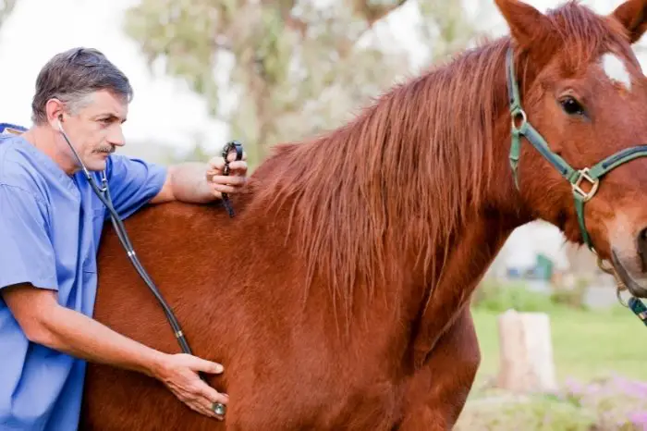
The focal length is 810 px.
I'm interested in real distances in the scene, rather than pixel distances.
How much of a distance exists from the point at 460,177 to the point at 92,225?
4.97ft

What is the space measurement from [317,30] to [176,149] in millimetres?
3348

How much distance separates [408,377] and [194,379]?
2.62 ft

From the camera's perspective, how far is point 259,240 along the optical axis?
3.23 meters

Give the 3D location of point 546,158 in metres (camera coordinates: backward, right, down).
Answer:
(-2.77, 0.77, -0.20)

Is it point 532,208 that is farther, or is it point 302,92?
point 302,92

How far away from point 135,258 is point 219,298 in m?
0.40

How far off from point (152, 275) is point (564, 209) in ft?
5.40

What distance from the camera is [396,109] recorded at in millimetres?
3127

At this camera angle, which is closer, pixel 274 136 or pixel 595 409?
pixel 595 409

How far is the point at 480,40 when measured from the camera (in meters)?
3.25

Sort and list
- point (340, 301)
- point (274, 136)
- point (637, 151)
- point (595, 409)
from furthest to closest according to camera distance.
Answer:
point (274, 136) → point (595, 409) → point (340, 301) → point (637, 151)

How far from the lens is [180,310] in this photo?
3.21 m

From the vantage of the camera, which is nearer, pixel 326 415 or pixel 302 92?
pixel 326 415

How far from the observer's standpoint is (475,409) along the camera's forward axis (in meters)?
7.27

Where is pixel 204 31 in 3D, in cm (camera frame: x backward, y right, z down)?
(-1363, -201, -310)

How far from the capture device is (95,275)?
3275 millimetres

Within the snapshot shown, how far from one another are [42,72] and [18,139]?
282 mm

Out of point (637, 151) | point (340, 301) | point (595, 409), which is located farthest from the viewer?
point (595, 409)

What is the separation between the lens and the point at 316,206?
3213 mm

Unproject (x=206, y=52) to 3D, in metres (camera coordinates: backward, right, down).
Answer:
(-13.75, -1.99, -2.78)

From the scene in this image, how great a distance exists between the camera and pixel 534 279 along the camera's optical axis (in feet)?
95.6

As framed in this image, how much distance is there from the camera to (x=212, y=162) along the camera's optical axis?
10.9 feet
